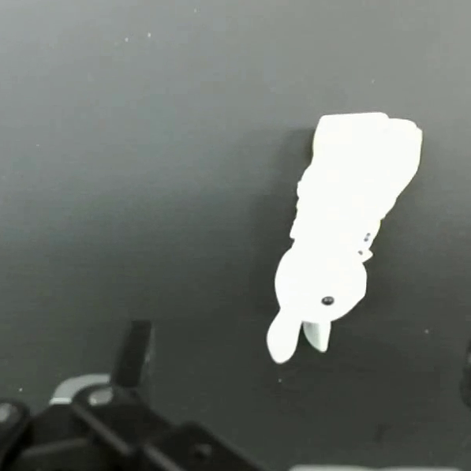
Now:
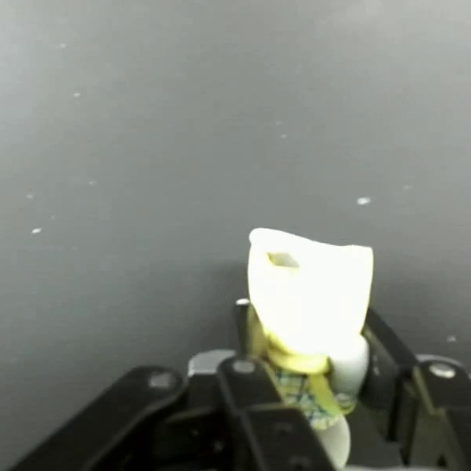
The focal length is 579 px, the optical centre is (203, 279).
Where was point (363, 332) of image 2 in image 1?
moved
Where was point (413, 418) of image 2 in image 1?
on the gripper
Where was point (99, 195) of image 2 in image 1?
out of view
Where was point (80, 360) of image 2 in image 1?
out of view
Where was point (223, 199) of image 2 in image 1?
out of view
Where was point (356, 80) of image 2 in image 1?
out of view
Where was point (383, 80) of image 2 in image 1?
out of view
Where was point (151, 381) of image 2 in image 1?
on the gripper
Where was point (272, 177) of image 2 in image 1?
out of view
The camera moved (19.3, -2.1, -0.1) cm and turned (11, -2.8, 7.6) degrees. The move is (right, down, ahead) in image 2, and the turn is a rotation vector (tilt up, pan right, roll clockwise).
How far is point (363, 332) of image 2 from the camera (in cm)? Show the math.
Same point in image 1: it moved, so can't triangulate
Depth by eye ≈ 15.5 cm
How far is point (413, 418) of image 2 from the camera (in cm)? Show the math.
Same point in image 1: it moves with the camera, so can't triangulate
Depth by eye ≈ 12.3 cm
